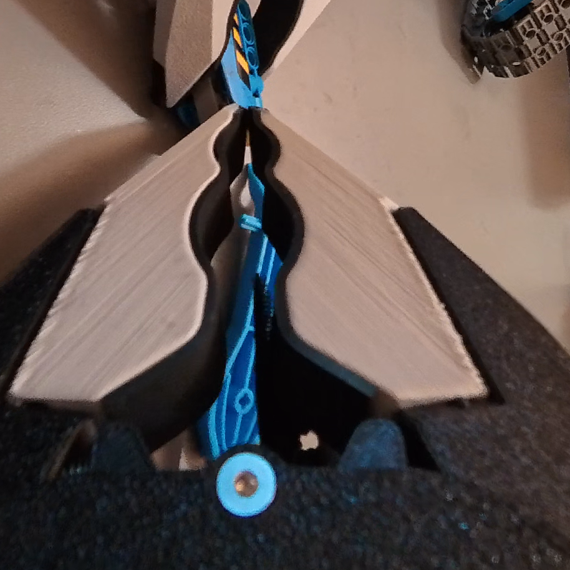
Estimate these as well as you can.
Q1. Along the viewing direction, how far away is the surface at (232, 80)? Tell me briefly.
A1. Approximately 5.5 inches.

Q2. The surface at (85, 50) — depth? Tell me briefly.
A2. It's 5.2 inches away.

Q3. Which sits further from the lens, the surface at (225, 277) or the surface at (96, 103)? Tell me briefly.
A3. That would be the surface at (225, 277).

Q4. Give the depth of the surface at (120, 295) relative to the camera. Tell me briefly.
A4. It's roughly 3.1 inches from the lens.

